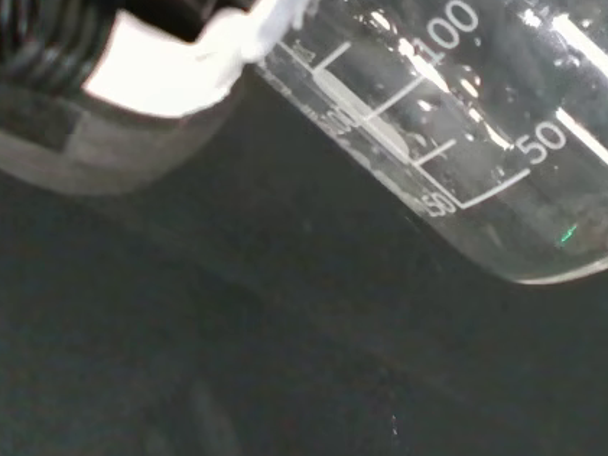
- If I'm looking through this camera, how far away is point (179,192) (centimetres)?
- I'd estimate 28.0 centimetres.
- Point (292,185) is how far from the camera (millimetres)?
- Looks like 288 millimetres.
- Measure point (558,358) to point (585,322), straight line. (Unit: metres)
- Best guess: 0.017 metres.
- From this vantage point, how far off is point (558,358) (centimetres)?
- Estimated at 30.5 centimetres.
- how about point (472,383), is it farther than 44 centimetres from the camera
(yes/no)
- No
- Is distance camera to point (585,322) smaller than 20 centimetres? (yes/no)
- No
